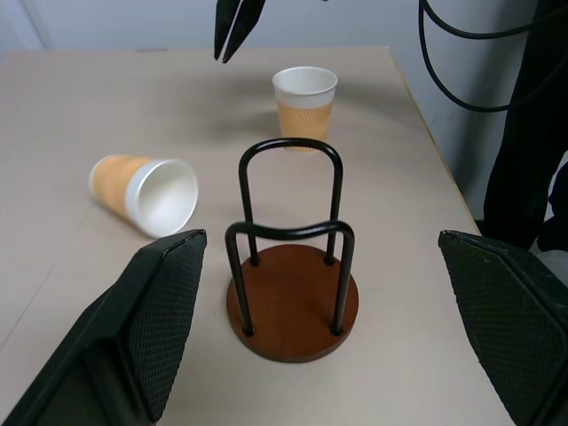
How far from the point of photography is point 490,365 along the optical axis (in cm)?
7.8

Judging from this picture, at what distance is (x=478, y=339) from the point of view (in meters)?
0.08

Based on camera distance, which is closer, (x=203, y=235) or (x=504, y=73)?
(x=203, y=235)

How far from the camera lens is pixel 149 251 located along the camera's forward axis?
0.254ft

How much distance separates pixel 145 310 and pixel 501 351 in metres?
0.07

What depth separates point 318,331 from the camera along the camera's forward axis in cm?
24.2

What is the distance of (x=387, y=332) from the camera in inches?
10.04

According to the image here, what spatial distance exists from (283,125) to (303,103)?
0.05 metres

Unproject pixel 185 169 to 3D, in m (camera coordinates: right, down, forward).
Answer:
(-0.091, -0.040, 0.323)

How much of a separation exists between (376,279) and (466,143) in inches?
36.01

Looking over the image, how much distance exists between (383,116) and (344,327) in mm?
332

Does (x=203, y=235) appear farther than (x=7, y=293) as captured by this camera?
No

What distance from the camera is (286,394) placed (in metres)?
0.23

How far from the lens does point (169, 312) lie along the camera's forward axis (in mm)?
76

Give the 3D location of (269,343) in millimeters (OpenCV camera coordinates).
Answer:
(-9, 89, 238)

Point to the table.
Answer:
(107, 116)

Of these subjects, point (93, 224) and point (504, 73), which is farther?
point (504, 73)

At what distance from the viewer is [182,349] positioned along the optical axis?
84 mm
